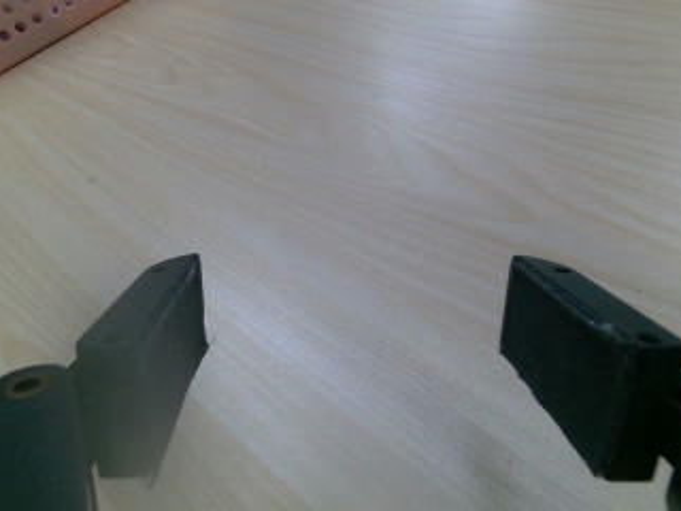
Camera-to-point (x=169, y=213) range, in centimetres?
Answer: 22.1 centimeters
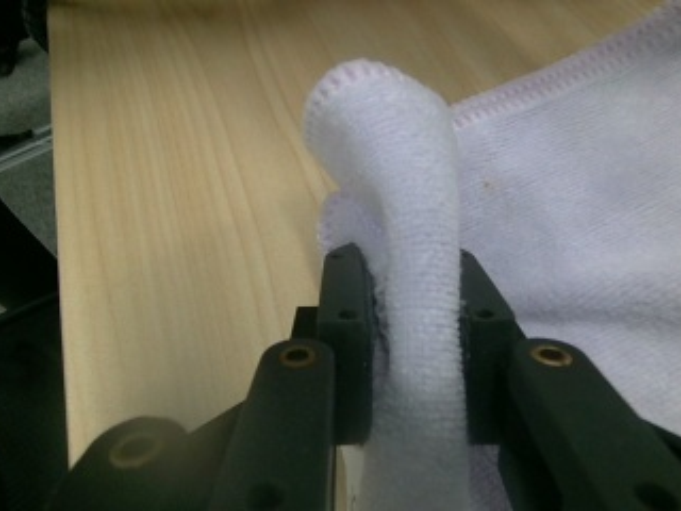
Camera-to-point (x=530, y=305) range, in centimetres?
Answer: 9.5 centimeters
